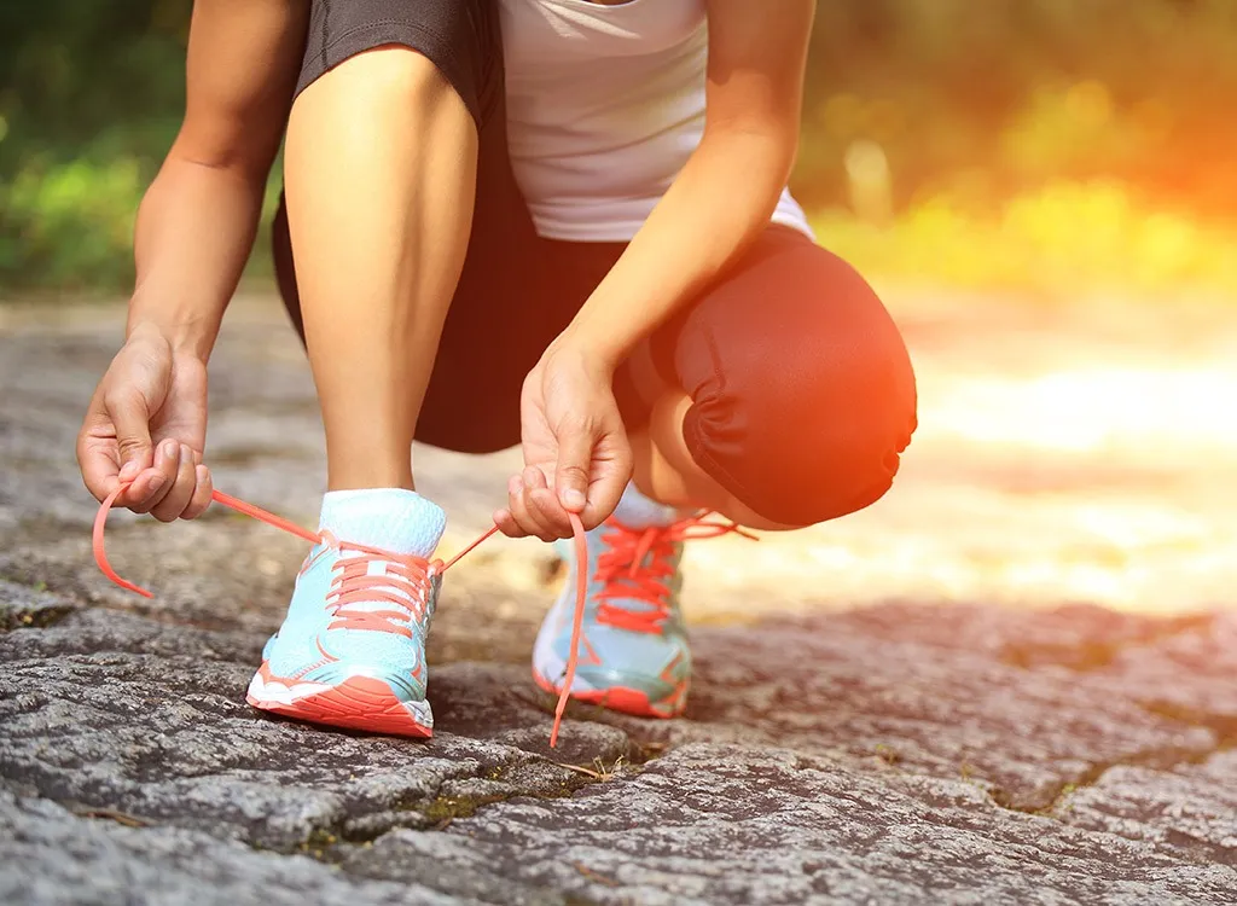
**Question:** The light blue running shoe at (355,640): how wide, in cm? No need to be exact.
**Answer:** Roughly 9cm.

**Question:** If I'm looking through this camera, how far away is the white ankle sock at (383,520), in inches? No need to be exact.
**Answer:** Estimated at 51in.

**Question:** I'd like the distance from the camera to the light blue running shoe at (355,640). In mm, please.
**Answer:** It's 1279mm away.

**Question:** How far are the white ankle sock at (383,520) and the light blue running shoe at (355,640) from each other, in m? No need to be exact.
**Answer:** approx 0.07m

